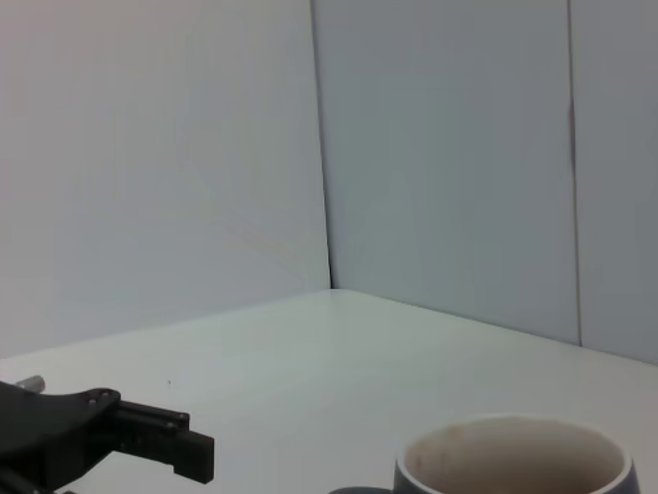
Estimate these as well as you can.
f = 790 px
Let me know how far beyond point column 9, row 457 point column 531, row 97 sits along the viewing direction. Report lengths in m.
around 0.35 m
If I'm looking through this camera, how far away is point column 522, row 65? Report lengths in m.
around 0.68 m
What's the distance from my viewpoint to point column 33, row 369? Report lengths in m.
around 0.74 m
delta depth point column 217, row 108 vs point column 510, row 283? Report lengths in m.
around 0.16 m
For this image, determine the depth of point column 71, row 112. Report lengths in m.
around 0.81 m
